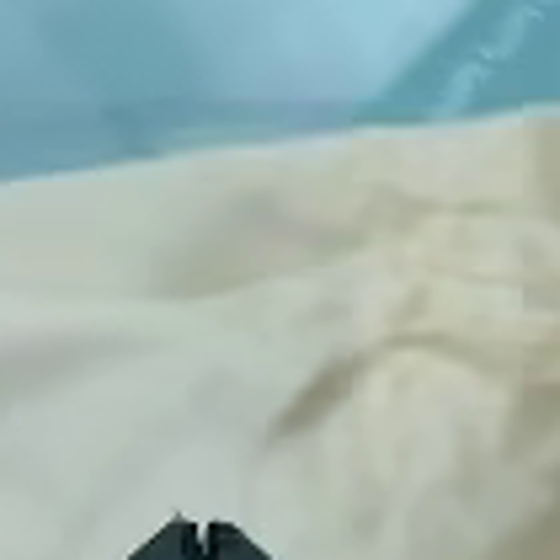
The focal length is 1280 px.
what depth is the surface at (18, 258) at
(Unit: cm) 32.7 centimeters
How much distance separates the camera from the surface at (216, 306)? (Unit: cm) 36.9 centimeters
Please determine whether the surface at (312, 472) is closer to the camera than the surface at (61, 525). nope
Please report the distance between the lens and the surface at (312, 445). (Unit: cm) 39.4 centimeters
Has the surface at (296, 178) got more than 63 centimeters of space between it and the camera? nope
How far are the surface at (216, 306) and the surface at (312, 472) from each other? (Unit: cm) 6.4 centimeters
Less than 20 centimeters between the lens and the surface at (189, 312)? nope
